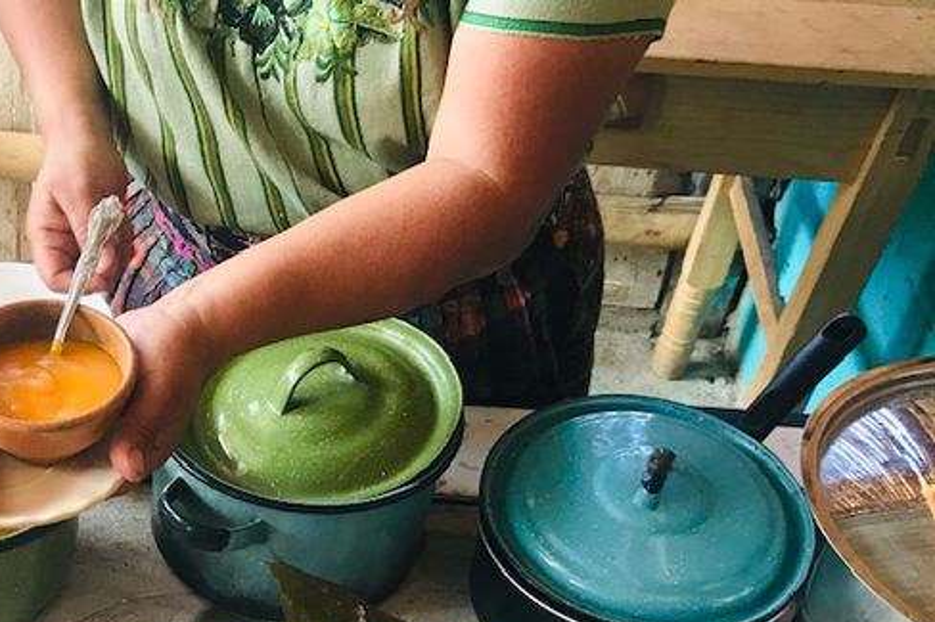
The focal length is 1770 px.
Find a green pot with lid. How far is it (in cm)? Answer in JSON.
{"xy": [311, 466], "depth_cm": 125.5}
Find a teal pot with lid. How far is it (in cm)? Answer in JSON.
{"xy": [646, 540], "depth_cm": 125.7}
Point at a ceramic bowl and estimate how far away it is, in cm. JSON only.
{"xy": [29, 330], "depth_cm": 117.5}
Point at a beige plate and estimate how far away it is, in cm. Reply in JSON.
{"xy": [8, 473], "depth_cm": 116.9}
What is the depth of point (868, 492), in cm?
120.3
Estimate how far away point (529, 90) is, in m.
1.14
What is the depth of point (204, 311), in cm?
117.1
